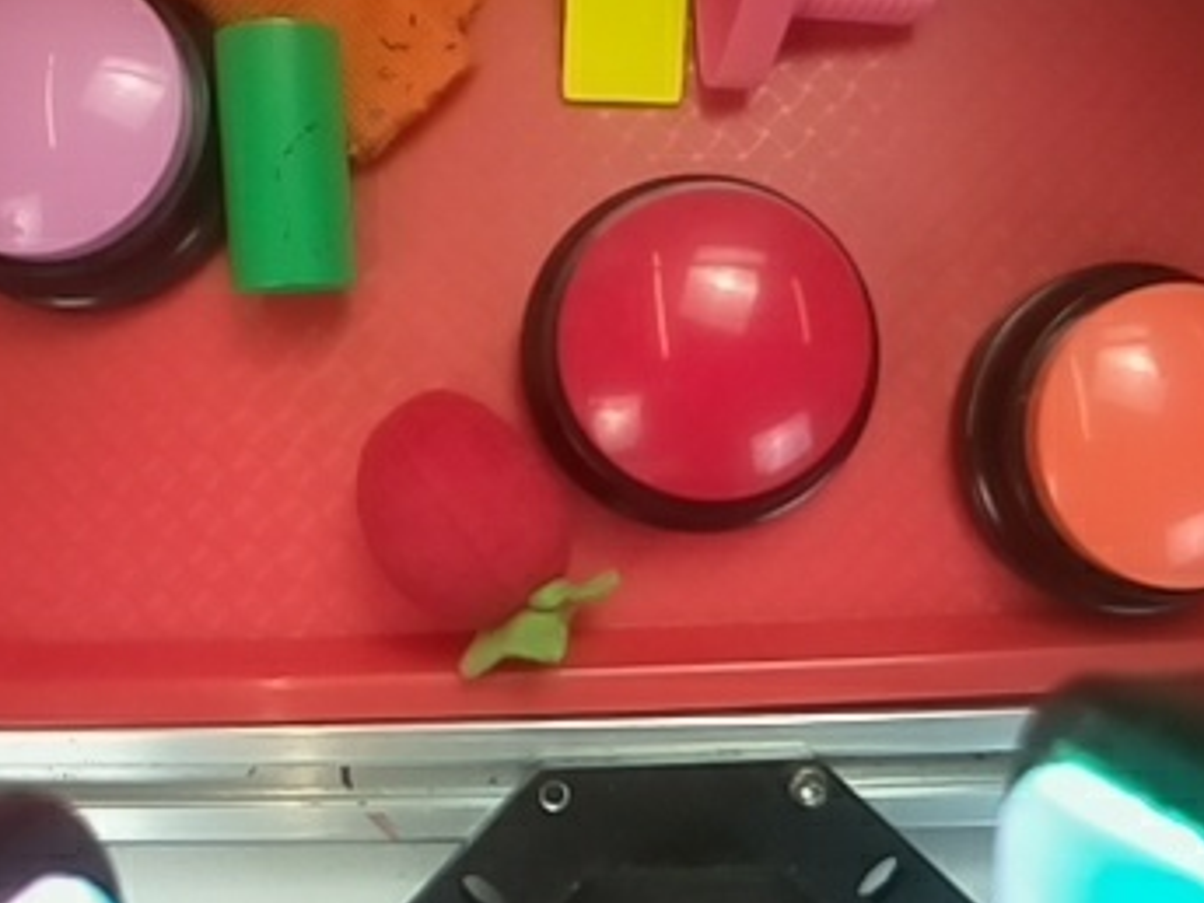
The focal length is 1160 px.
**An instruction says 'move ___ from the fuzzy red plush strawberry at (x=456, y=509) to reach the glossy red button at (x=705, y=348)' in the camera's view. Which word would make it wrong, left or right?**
left

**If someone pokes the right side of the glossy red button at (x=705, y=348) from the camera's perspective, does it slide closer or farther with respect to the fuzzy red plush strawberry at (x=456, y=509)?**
closer

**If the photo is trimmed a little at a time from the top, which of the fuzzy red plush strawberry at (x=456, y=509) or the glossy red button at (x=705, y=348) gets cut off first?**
the glossy red button

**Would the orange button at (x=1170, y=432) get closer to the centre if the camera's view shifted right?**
yes

